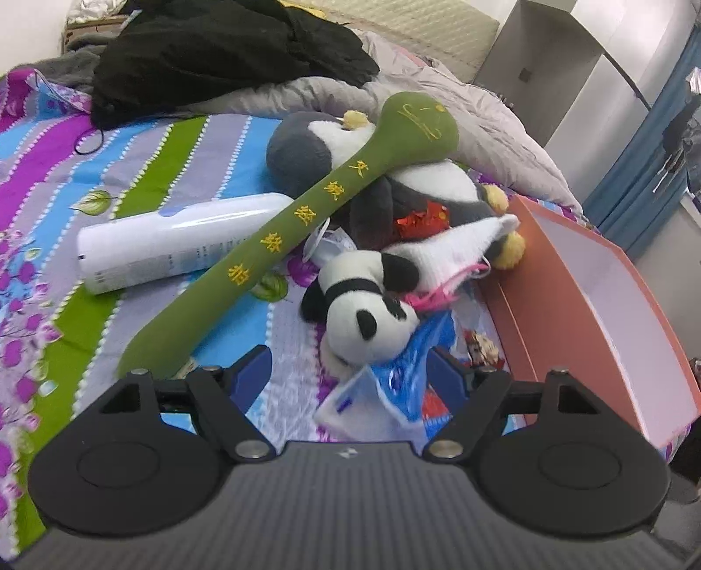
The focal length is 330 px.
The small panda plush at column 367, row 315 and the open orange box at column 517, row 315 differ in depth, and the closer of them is the small panda plush.
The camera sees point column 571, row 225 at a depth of 405 millimeters.
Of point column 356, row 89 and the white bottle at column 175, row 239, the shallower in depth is the white bottle at column 175, row 239.
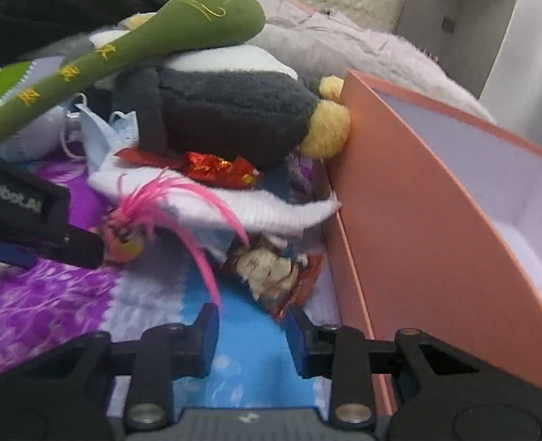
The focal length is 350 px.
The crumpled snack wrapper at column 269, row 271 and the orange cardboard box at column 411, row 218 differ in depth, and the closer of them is the orange cardboard box.
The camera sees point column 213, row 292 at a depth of 187 millimeters.
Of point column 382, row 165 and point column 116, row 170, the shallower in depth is point column 382, row 165.
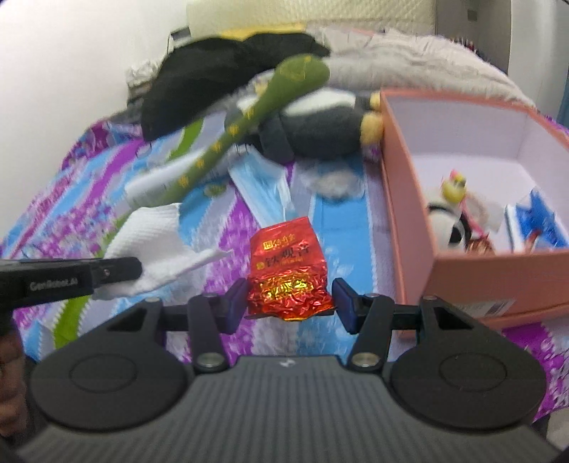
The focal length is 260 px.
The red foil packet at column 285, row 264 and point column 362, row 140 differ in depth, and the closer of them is the red foil packet at column 285, row 264.
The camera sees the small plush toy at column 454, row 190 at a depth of 239 millimeters.
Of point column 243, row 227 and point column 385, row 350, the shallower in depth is point column 385, row 350.
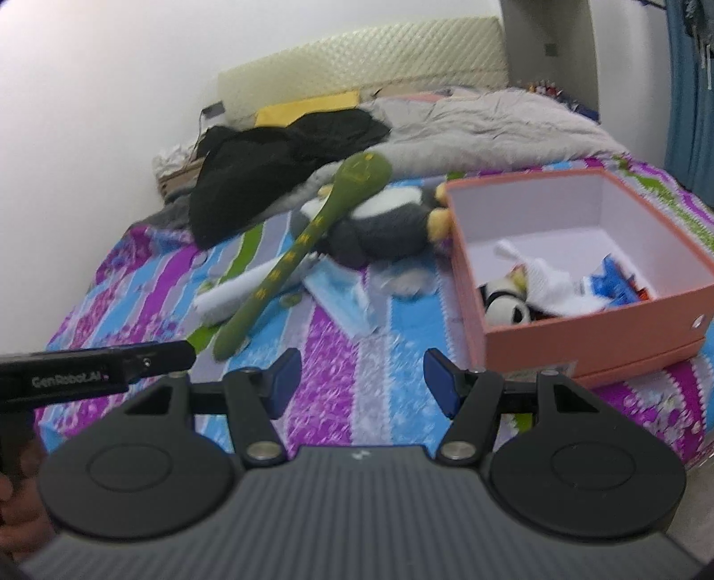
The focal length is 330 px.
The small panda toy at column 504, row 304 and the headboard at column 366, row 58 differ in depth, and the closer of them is the small panda toy.
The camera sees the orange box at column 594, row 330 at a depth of 232 millimeters.
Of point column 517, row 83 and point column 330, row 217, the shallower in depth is point column 330, row 217.
